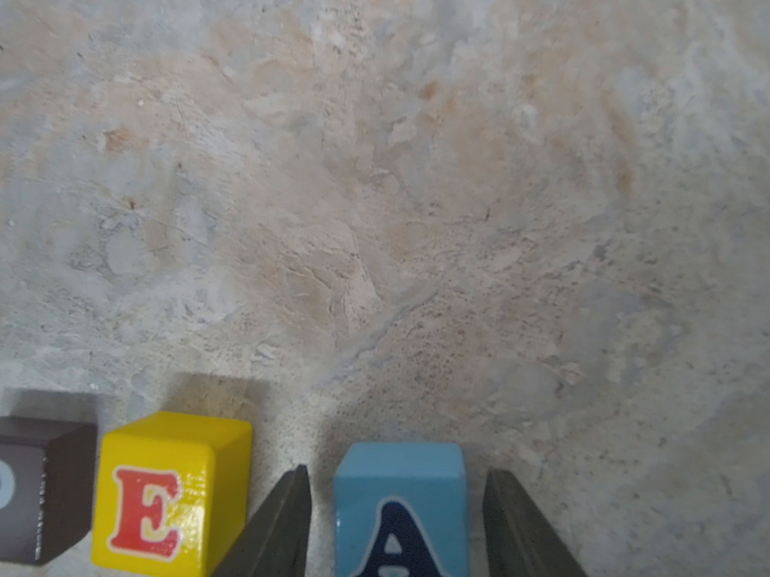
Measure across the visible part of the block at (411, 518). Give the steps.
Real size ≈ 2.9 cm
Edges: (336, 518), (466, 518)
Apparent size = 466 − 336 = 130 px
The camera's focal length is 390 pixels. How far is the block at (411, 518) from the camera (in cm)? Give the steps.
Depth = focal length × real size ÷ apparent size = 390 × 2.9 ÷ 130 = 8.7 cm
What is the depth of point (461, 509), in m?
0.084
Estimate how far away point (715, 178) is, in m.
0.100
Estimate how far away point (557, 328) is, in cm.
10.2
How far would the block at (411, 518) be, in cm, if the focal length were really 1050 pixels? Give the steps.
Depth = focal length × real size ÷ apparent size = 1050 × 2.9 ÷ 130 = 23.4 cm
